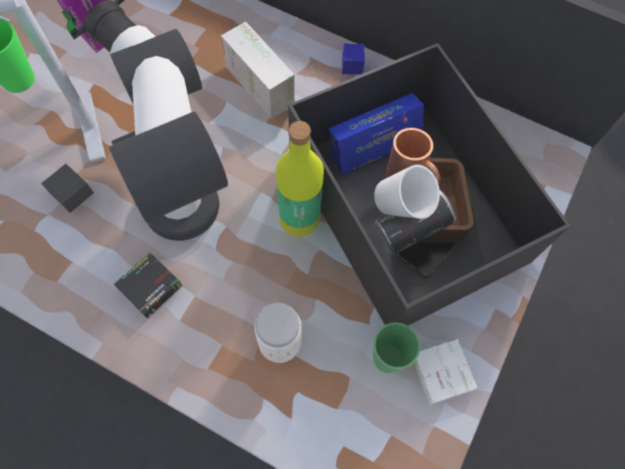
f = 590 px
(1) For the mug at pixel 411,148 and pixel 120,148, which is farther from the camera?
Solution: the mug at pixel 411,148
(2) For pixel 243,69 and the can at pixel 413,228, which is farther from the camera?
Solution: pixel 243,69
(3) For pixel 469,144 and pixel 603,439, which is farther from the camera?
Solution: pixel 603,439
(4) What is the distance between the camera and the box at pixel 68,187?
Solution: approx. 42.5 inches
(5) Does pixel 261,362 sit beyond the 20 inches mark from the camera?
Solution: yes
